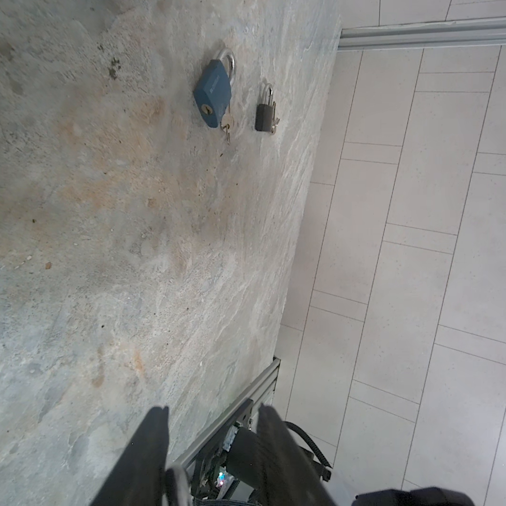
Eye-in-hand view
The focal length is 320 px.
### Using a camera frame where z increases straight out from the lens, is the z value of the small dark padlock located at (266,113) smaller than that of the smaller blue padlock located at (212,91)? Format: JSON
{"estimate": "no"}

### Would the lens need a longer focus distance for the small dark padlock located at (266,113) than for the smaller blue padlock located at (212,91)? Format: JSON
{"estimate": "yes"}

